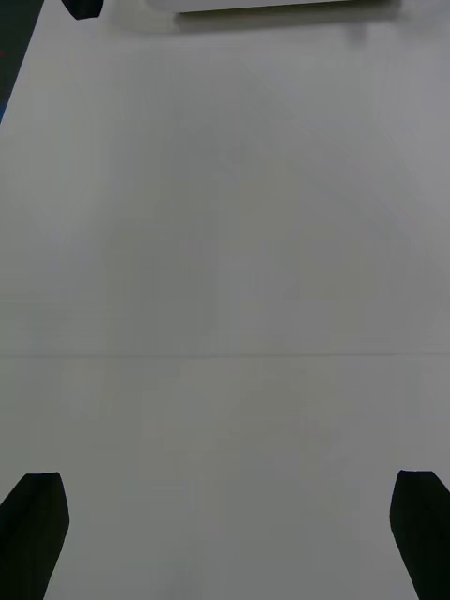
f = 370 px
Find the distance between the surface at (168, 415) and the camera. Reply in plain English.
The depth at the surface at (168, 415) is 0.298 metres.
Looking at this photo, what's the depth of the surface at (258, 303)? Reply in plain English.
The depth at the surface at (258, 303) is 0.329 metres.
Which would the camera see as farther away: the surface at (95, 270) or the surface at (110, 398)? Reply in plain English.
Of the surface at (95, 270) and the surface at (110, 398), the more remote from the camera is the surface at (95, 270).
